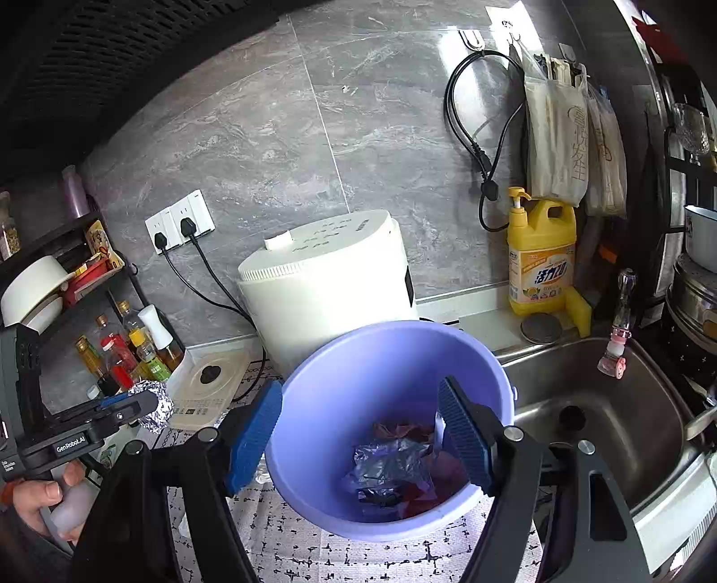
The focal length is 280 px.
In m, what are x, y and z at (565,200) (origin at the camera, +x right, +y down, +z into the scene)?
(0.349, -0.180, 0.342)

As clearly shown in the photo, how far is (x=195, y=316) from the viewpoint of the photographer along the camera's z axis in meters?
0.581

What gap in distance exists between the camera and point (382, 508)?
0.235 metres

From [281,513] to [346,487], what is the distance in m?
0.113

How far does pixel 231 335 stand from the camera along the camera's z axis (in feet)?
1.979

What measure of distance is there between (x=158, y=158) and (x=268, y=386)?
580mm

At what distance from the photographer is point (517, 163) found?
1.266 ft

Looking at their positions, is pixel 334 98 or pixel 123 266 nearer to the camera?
pixel 334 98

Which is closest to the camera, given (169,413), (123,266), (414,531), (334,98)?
(414,531)

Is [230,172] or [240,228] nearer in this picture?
[230,172]

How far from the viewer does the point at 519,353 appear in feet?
1.330

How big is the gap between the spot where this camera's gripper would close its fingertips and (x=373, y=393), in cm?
18.9

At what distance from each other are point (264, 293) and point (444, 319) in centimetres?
37.6

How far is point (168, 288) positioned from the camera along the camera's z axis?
543 mm

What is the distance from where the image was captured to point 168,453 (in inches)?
2.52

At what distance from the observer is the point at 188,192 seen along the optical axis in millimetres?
435

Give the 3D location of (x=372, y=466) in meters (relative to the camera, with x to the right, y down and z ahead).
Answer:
(0.016, 0.183, 0.280)

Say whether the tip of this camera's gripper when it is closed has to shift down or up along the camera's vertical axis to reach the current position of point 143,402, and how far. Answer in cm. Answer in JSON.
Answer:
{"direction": "down", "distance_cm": 3.9}

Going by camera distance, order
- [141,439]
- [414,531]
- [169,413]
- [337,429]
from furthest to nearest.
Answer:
[141,439]
[337,429]
[169,413]
[414,531]

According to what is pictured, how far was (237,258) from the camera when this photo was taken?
508 millimetres

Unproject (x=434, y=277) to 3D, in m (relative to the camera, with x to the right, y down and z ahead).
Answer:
(0.146, -0.058, 0.514)

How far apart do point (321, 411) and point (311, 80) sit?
49.3 centimetres

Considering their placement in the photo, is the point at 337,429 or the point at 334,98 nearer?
the point at 337,429

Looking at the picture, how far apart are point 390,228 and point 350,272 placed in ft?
0.282

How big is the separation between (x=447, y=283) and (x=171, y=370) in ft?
2.205

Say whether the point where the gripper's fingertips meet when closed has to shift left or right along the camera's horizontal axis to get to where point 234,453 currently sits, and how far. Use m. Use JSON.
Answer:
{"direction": "left", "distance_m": 0.040}

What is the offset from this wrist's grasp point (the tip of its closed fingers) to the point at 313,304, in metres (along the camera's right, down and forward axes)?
(-0.046, -0.039, 0.147)
